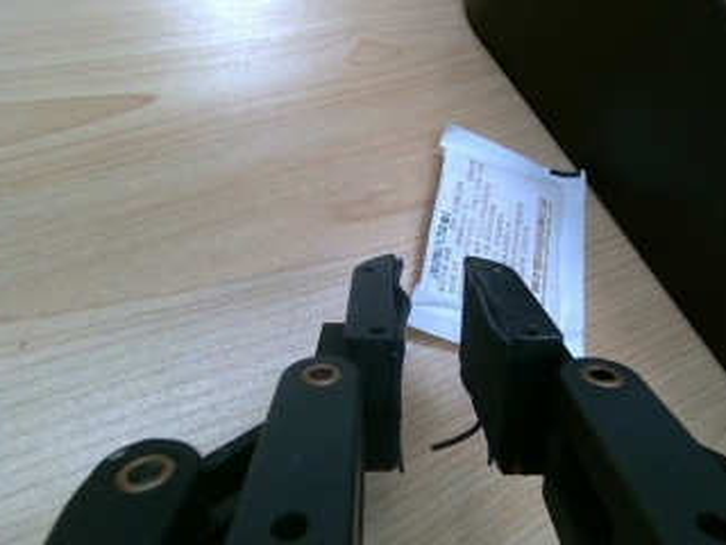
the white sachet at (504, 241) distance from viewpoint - 143mm
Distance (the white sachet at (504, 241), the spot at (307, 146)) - 65mm
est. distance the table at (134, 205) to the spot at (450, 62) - 117mm
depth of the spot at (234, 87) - 153mm
